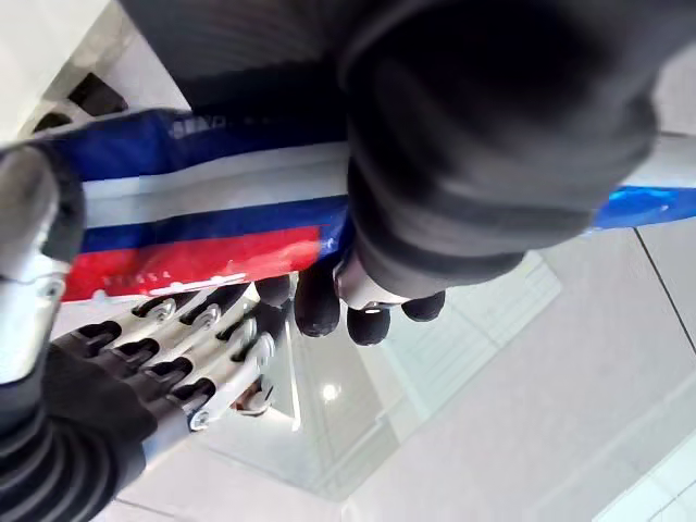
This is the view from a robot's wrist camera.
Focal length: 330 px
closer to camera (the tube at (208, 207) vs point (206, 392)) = The tube at (208, 207)
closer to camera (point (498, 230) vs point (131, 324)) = Point (498, 230)
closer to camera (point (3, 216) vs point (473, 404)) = Point (3, 216)
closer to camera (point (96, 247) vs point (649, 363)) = Point (96, 247)
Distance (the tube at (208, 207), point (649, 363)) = 1140 mm
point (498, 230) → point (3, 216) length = 109 mm
